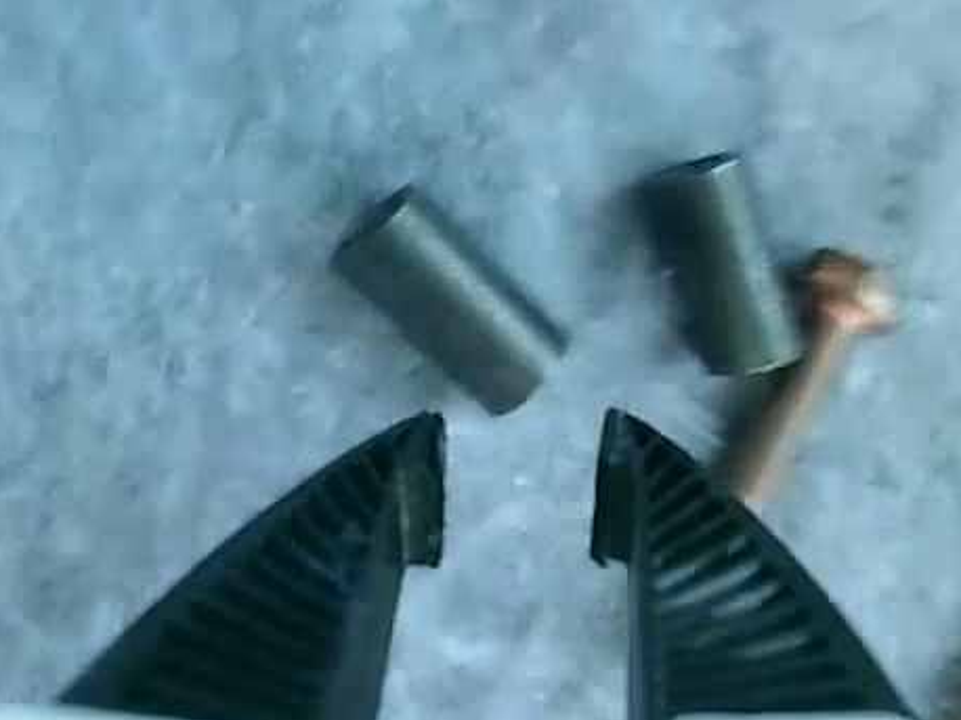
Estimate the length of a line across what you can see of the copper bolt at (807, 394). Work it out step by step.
True size ≈ 4.4 cm
Endpoints: (760, 501), (866, 263)
Apparent size = √((866 − 760)² + (501 − 263)²) = 261 px
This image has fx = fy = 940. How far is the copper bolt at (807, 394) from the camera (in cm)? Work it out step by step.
Depth = focal length × true size / apparent size = 940 × 4.4 / 261 = 15.8 cm
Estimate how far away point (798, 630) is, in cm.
8.8
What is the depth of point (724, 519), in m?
0.103
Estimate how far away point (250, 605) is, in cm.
9.0
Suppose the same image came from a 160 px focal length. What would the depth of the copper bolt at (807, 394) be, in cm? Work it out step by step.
Depth = focal length × true size / apparent size = 160 × 4.4 / 261 = 2.7 cm
